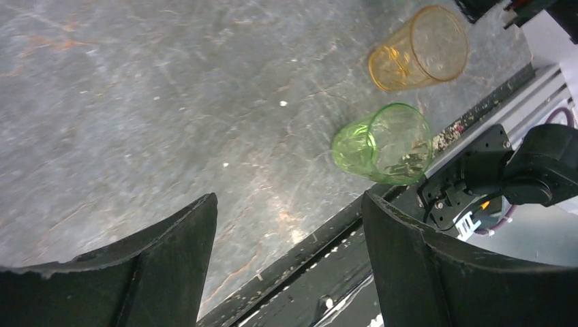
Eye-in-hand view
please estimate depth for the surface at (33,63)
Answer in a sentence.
The surface at (33,63) is at a depth of 261 mm.
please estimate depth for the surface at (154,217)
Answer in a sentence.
The surface at (154,217) is at a depth of 293 mm.
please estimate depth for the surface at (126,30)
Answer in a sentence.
The surface at (126,30) is at a depth of 289 mm.
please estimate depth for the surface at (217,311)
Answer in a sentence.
The surface at (217,311) is at a depth of 314 mm.
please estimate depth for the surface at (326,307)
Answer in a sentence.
The surface at (326,307) is at a depth of 355 mm.
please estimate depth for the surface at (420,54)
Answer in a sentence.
The surface at (420,54) is at a depth of 313 mm.
